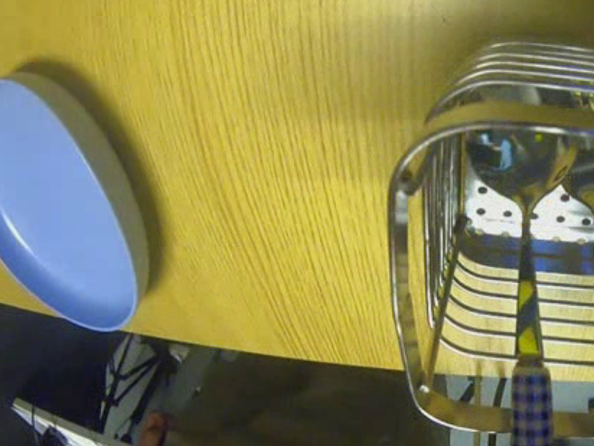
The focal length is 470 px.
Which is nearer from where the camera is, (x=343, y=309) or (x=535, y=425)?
(x=535, y=425)

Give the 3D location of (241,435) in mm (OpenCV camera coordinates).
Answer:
(-76, 231, 439)

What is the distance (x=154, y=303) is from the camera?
1.112 ft

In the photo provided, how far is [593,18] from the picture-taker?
13.0 cm

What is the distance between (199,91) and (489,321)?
0.658 feet

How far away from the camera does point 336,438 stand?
0.41 m

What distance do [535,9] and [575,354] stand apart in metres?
0.21

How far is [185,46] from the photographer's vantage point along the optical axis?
0.21 metres

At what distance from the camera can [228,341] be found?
0.33m

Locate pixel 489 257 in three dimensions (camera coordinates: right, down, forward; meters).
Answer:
(0.081, 0.016, 0.186)

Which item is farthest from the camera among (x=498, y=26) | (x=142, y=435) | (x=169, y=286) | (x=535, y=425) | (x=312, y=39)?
(x=142, y=435)

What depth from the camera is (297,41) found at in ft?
0.61

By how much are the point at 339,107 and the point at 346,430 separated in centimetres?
35.5

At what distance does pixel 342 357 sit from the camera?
296 millimetres

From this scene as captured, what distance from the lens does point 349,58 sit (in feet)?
0.59

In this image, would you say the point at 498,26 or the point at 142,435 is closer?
the point at 498,26

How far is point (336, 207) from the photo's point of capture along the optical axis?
22.5 cm

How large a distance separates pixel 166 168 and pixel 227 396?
369mm

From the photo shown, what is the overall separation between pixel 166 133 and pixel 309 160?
8.4 cm

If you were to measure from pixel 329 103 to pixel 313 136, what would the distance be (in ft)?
0.06

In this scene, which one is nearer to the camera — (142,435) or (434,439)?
(434,439)

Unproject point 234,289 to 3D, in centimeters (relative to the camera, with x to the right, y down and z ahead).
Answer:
(-4.0, 4.4, 29.2)

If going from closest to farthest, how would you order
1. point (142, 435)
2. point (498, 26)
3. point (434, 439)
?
1. point (498, 26)
2. point (434, 439)
3. point (142, 435)
